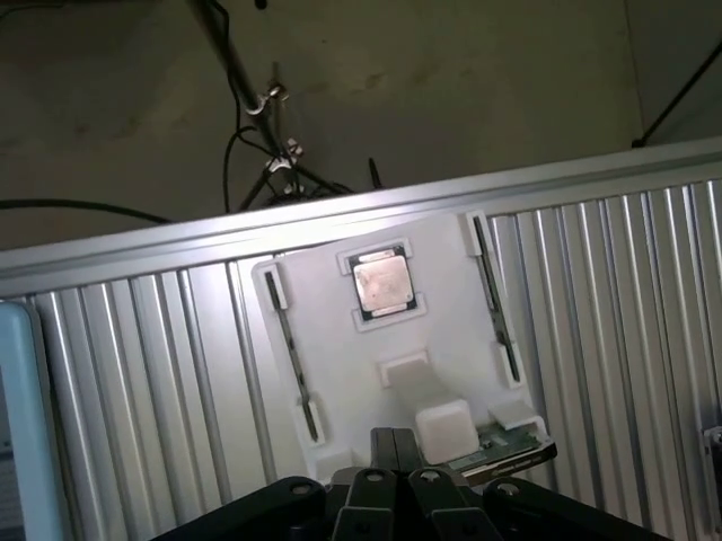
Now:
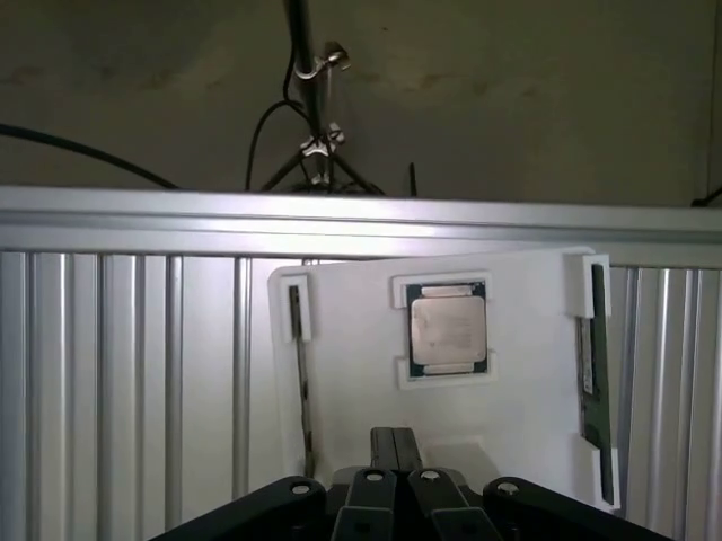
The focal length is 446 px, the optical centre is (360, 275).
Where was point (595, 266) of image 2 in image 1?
[475, 218]
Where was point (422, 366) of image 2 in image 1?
[370, 312]
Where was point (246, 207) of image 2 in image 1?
[225, 226]
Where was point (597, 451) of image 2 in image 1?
[503, 347]
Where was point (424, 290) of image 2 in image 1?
[361, 258]
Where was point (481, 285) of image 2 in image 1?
[400, 247]
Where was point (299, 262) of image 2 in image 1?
[271, 256]
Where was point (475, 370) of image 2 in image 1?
[408, 307]
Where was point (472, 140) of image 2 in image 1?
[422, 125]
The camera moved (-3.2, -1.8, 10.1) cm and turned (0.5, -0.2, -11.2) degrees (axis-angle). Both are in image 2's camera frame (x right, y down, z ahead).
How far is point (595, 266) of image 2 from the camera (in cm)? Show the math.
Match in image 1: (475, 218)
Lens distortion: small
Without the rotation = (475, 218) rotated by (-0.5, 0.2, 11.2) degrees = (485, 245)
Shift in x = 485 - 595 = -110 px
Pixels from centre = 485 - 360 = 125 px
Depth = (focal length * move right - pixels from centre * move ahead) / shift = (446 * (-3.2) - 125 * 10.1) / (-110) = (-1427.2 - 1262.5) / (-110) = -2689.7 / (-110) = 24.5 cm
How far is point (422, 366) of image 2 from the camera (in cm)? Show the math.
Match in image 1: (370, 312)
Lens distortion: small
Without the rotation = (370, 312) rotated by (-0.5, 0.2, 11.2) degrees = (364, 317)
Shift in x = 364 - 422 = -58 px
Pixels from centre = 364 - 360 = 4 px
Depth = (focal length * move right - pixels from centre * move ahead) / shift = (446 * (-3.2) - 4 * 10.1) / (-58) = (-1427.2 - 40.4) / (-58) = -1467.6 / (-58) = 25.3 cm
